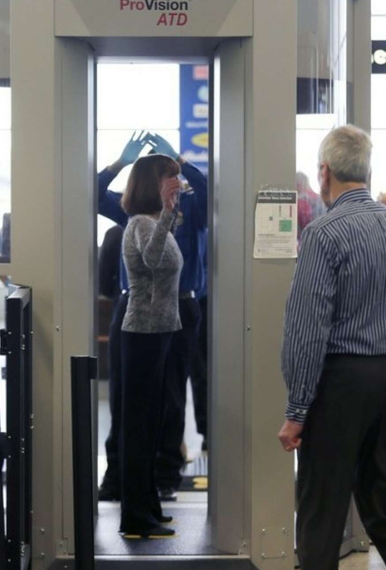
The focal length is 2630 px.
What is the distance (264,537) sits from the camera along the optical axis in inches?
405

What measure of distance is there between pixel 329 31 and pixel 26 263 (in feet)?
5.29

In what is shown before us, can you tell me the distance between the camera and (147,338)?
10.9 metres

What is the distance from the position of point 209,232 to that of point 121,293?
37.9 inches

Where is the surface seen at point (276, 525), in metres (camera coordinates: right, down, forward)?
(0.33, 0.94, 10.33)

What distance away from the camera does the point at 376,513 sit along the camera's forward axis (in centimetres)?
755

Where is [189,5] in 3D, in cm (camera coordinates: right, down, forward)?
(-1, -105, 991)

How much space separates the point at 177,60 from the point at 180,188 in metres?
0.57

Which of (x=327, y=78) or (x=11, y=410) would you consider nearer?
(x=11, y=410)

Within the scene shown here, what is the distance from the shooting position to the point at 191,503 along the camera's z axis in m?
12.5

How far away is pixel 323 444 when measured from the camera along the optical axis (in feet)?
24.4

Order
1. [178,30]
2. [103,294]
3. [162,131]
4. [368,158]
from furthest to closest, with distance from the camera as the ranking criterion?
[103,294] → [162,131] → [178,30] → [368,158]

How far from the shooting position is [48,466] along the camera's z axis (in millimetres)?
10164

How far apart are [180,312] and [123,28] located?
3.24 meters

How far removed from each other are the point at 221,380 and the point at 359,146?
285 centimetres

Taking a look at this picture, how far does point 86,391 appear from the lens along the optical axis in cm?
831

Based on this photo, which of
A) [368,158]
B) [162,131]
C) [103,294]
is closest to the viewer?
[368,158]

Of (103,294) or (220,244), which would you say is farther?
(103,294)

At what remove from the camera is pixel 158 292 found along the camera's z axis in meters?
10.9

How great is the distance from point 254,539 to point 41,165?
169 centimetres

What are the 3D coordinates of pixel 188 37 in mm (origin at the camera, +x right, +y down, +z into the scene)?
(-16, -938, 9986)

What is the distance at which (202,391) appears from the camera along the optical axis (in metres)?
15.7

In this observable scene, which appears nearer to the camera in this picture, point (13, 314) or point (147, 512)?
point (13, 314)
